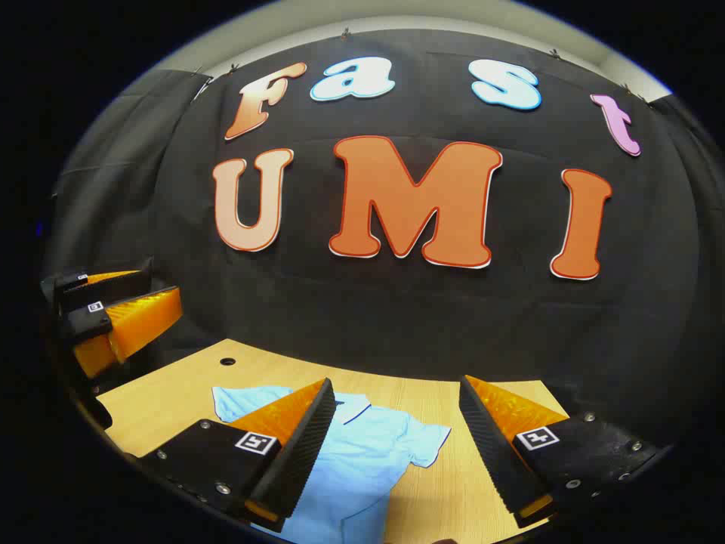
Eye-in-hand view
[request] Estimate depth: pixel (334,390).
[reply] 54.5 cm
[request] nearer the camera? pixel (408,384) or pixel (563,236)
[reply] pixel (563,236)
[request] Is the distance from the camera to pixel (421,436) greater than the distance to pixel (355,310)? Reply YES or NO.
[reply] NO
[request] If I'm looking through this camera, how far away is pixel (306,151)?
[reply] 51.1 cm
[request] What depth does the camera see pixel (210,409) at?
[reply] 38.0 cm
[request] I need the actual distance from pixel (563,236) to pixel (355,310), not the on-screen one.
[reply] 54.0 cm
[request] what is distance between pixel (408,384) and pixel (210,409)
[reply] 51.4 cm
